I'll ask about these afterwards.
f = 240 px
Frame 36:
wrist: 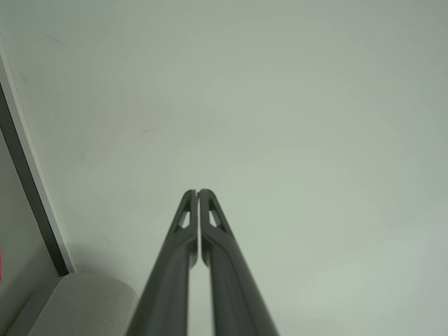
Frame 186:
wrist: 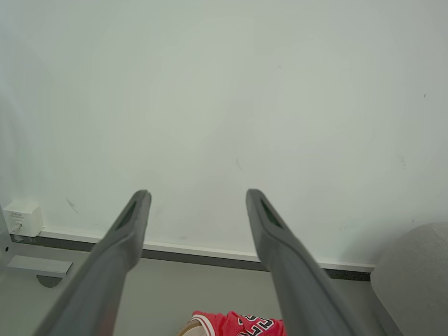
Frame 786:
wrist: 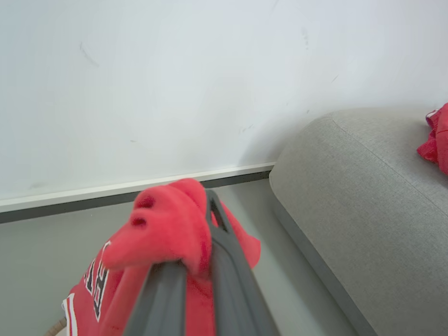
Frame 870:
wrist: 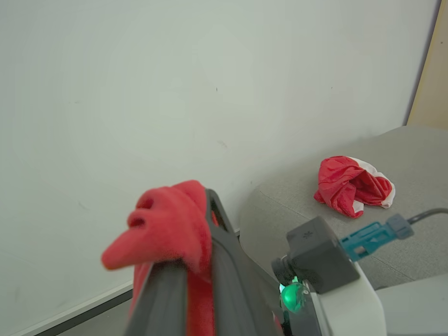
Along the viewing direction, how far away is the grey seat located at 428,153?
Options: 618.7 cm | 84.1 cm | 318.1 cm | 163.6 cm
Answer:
84.1 cm
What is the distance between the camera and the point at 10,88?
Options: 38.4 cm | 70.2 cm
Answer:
38.4 cm
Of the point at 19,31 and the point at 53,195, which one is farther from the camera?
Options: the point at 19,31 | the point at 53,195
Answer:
the point at 53,195
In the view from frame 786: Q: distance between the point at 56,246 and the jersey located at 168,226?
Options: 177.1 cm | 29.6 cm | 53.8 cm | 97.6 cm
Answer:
53.8 cm
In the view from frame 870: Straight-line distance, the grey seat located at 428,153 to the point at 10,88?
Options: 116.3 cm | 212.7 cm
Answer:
116.3 cm
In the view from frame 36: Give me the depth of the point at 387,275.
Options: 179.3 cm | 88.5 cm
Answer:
88.5 cm
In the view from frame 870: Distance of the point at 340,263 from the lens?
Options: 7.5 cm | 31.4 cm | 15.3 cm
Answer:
15.3 cm
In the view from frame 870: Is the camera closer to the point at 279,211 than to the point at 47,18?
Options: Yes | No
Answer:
No
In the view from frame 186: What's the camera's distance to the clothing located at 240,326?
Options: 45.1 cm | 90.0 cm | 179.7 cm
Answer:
45.1 cm
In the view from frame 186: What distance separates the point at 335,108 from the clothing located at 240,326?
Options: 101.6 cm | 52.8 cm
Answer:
52.8 cm
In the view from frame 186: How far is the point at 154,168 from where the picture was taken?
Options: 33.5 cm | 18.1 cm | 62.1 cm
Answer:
62.1 cm
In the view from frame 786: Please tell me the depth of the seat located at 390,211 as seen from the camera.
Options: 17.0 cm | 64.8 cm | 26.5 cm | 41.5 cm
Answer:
41.5 cm
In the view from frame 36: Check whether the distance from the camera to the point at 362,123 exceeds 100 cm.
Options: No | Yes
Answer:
No
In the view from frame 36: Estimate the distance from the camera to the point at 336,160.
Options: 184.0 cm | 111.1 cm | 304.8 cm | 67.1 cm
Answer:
67.1 cm
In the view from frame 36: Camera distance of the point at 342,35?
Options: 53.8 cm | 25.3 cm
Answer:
53.8 cm
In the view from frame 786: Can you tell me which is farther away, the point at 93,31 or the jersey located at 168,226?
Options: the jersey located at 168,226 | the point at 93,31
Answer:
the point at 93,31
